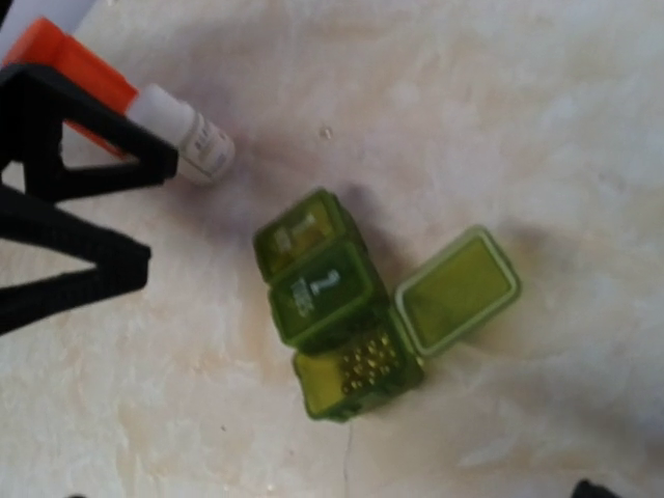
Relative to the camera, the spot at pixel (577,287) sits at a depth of 165mm.
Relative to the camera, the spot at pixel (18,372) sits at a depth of 343mm.
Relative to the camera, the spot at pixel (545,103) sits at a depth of 201mm.
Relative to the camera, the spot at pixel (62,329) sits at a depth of 329mm.
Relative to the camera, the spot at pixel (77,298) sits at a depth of 163mm.
